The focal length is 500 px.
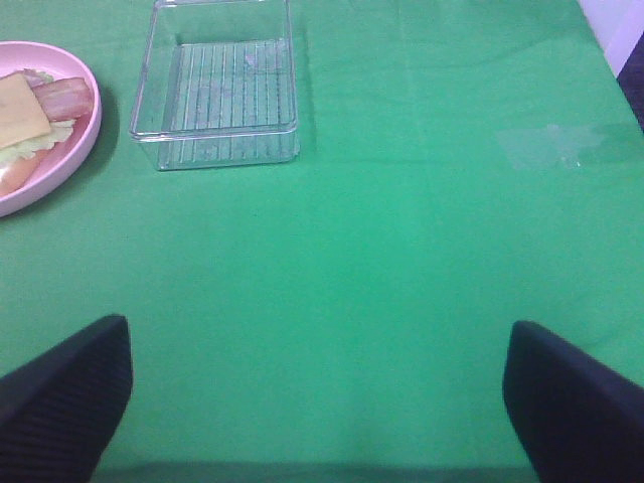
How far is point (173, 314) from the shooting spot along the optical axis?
35.5cm

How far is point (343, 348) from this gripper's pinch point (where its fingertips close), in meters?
0.23

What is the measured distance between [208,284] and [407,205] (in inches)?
6.53

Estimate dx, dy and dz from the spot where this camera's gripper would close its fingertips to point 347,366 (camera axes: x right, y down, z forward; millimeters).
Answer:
(17, 63, 211)

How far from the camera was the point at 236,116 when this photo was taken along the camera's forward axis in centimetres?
46.4

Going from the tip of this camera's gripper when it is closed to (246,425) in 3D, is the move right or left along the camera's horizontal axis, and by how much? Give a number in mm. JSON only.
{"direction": "left", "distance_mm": 47}

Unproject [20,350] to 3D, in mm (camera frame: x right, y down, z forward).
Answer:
(-203, 86, 343)

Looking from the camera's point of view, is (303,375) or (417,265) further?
(417,265)

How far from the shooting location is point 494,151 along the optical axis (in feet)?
1.43

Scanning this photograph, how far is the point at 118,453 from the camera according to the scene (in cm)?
30.6

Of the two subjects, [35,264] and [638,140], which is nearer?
[35,264]

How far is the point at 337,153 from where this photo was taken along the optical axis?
437 millimetres

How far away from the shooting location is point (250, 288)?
1.198 feet

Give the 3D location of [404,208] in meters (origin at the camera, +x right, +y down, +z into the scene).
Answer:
(0.066, -0.011, 0.402)

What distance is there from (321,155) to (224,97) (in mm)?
119

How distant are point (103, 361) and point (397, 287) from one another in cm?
27.9

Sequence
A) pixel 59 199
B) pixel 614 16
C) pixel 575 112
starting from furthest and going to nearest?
pixel 614 16, pixel 575 112, pixel 59 199

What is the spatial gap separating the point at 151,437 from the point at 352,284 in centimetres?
16.3

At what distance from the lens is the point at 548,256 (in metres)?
0.38

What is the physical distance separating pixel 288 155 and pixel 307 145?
2.3cm

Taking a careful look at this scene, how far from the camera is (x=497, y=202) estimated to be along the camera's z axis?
40.4 cm

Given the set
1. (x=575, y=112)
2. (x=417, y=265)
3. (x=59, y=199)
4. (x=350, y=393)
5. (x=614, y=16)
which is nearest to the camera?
(x=350, y=393)

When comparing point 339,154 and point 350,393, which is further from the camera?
point 339,154

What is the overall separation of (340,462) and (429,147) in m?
0.26

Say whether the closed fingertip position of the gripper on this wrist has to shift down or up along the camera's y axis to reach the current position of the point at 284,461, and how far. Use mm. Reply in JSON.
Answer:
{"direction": "down", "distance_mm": 110}

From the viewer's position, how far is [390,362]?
33.3cm

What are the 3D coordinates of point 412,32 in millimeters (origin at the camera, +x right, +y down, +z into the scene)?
(94, -199, 531)
